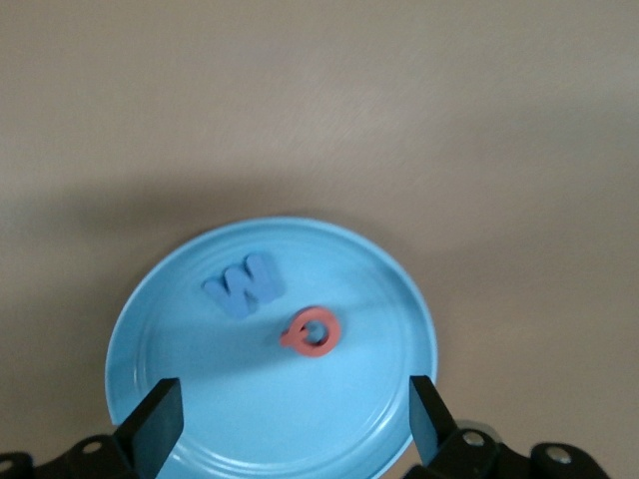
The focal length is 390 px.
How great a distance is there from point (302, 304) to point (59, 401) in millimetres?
163

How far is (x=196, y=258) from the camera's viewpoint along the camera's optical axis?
0.731 ft

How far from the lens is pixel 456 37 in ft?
0.762

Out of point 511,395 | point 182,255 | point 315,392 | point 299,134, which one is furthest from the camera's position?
point 511,395

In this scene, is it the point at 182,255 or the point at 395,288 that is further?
the point at 395,288

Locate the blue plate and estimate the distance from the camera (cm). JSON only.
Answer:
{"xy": [160, 309], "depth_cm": 22.8}

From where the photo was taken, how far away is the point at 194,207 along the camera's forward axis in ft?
0.750

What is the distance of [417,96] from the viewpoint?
9.27 inches

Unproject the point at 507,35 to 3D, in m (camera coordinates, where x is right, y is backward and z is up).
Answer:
(0.115, -0.236, 0.127)

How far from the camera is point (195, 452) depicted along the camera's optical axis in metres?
0.248

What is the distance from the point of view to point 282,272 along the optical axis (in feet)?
0.783

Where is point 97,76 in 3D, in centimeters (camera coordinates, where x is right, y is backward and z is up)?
(-12.2, -20.9, 9.0)

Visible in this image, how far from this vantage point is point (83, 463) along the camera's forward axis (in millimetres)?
96

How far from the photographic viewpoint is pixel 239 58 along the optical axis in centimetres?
21.7

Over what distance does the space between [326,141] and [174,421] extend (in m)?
0.167

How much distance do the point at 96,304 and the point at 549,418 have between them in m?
0.332

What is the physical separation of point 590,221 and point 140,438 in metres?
0.296
